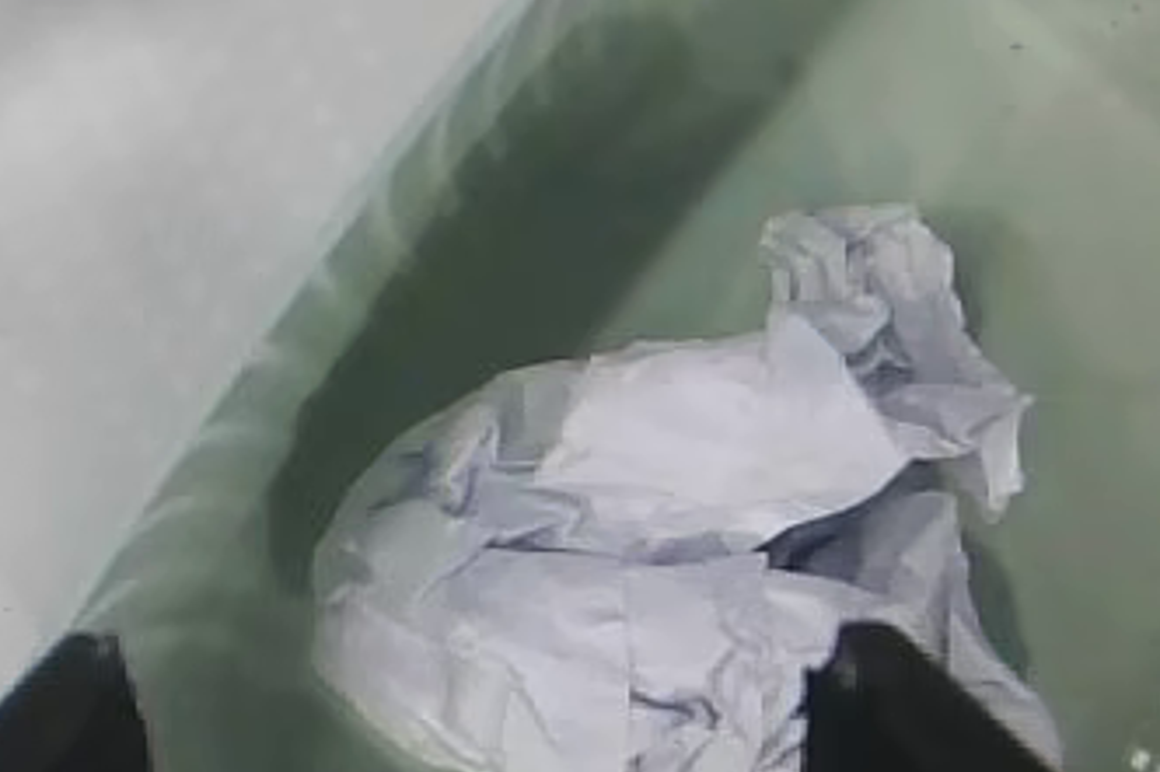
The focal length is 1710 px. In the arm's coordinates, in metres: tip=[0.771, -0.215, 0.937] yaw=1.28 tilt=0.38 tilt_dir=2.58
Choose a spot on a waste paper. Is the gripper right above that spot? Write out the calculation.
Waste paper: pixel (651, 525)
Where the gripper would land: (355, 431)
Error right in the image: about 0.037 m
Error up in the image: about -0.009 m
Image right, in the arm's axes = (cos(yaw), sin(yaw)) = (cos(1.28), sin(1.28)) = (0.287, 0.958)
Image up, in the arm's axes = (-sin(yaw), cos(yaw)) = (-0.958, 0.287)
Move = error right * image right + error up * image up = 0.037 * (0.287, 0.958) + (-0.009) * (-0.958, 0.287) = (0.019, 0.033) m
New position = tip + move = (0.771, -0.215) + (0.019, 0.033) = (0.790, -0.182) m
Length of the move = sqrt(0.019^2 + 0.033^2) = 0.038 m
Lined up (within 0.02 m)? 0.038 >= 0.02, so no
